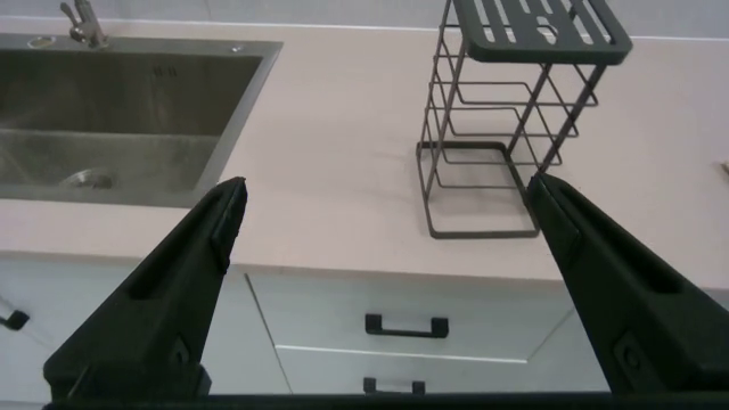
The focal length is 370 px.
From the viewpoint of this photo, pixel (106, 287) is 43.0cm away.
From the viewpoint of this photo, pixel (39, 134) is 75.6cm away.
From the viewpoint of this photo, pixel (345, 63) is 65.2cm away.
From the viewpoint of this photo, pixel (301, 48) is 68.8cm away.
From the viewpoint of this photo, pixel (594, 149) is 49.9cm away.
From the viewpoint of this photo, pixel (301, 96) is 57.0cm away.
